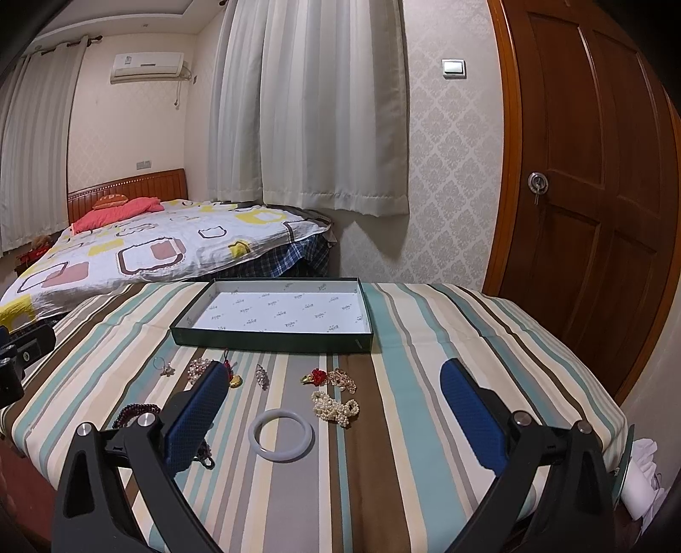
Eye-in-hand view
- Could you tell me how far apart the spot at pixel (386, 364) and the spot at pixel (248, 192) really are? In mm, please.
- 1377 millimeters.
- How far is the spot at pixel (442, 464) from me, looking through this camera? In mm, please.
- 207 millimeters.
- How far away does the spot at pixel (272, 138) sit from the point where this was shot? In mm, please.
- 1151 millimeters.
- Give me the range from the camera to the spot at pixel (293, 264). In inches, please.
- 40.0 inches.
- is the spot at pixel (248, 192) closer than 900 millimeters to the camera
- Nope.
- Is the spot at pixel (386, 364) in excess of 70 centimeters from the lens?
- Nope.
